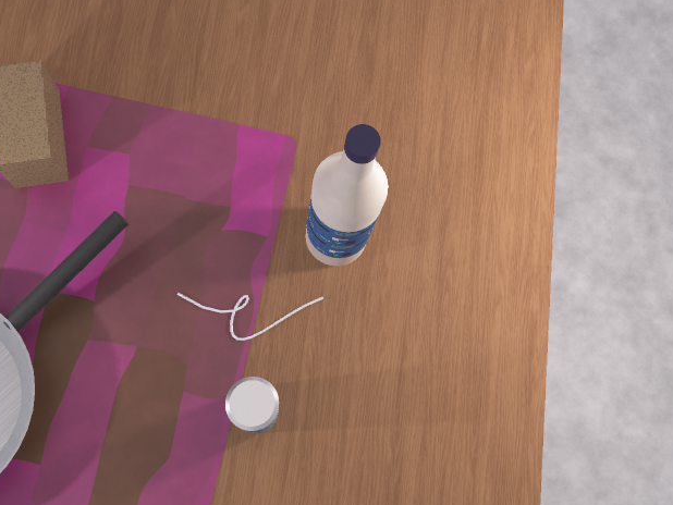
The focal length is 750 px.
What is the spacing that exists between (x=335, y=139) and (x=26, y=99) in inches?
14.58

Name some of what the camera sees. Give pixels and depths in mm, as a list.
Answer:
- can [253, 404]: 738 mm
- box [27, 125]: 851 mm
- bottle [346, 199]: 715 mm

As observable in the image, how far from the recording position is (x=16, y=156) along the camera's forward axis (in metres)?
0.84

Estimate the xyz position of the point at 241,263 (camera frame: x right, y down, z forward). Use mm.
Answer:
(-116, 14, 910)

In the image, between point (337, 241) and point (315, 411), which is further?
point (315, 411)

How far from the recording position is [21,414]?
32.80 inches

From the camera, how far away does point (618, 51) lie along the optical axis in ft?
5.76

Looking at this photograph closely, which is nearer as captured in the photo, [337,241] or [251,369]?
[337,241]

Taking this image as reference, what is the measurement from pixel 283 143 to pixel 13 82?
1.060ft

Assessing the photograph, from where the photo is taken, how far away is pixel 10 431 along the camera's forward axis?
83.7 cm

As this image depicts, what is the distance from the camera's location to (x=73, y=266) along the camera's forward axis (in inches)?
32.77

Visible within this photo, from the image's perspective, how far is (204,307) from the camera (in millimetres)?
890

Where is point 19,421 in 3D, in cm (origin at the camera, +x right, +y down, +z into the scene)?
(-35.2, 18.8, 83.1)

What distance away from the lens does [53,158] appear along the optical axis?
33.85 inches

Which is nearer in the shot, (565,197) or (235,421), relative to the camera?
(235,421)

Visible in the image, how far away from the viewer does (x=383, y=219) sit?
940 millimetres

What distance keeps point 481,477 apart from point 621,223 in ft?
3.15

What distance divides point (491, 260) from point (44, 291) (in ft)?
1.74
